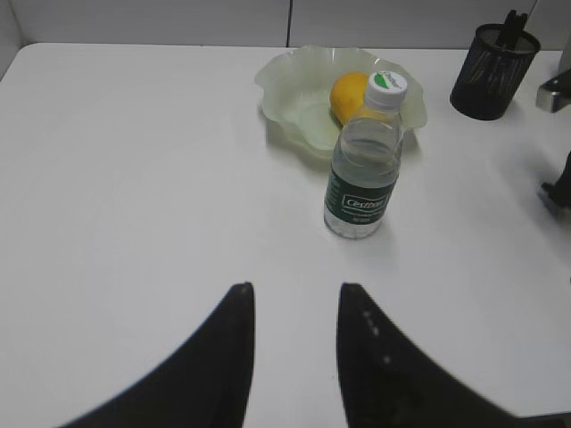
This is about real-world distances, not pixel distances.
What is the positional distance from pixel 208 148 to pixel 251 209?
4.29 inches

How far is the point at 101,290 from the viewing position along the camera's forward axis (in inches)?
15.23

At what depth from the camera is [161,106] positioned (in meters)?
0.571

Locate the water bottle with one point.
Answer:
(364, 160)

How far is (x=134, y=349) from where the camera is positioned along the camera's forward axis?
13.94 inches

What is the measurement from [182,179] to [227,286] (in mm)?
146

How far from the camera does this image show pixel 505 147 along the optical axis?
57.0 centimetres

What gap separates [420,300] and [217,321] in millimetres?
347

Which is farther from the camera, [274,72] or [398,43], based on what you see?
[398,43]

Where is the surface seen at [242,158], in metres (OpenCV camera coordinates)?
(-0.051, -0.047, 0.517)

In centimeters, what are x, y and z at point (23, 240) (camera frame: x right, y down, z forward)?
(-24.6, 4.0, 41.6)

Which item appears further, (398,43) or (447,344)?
(398,43)

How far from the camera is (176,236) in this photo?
43.2 cm

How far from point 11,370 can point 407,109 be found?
1.563ft

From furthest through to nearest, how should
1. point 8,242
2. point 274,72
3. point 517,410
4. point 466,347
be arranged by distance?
point 274,72, point 8,242, point 466,347, point 517,410

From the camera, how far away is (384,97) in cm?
33.6

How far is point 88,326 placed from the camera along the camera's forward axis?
364 mm

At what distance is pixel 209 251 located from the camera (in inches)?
16.67
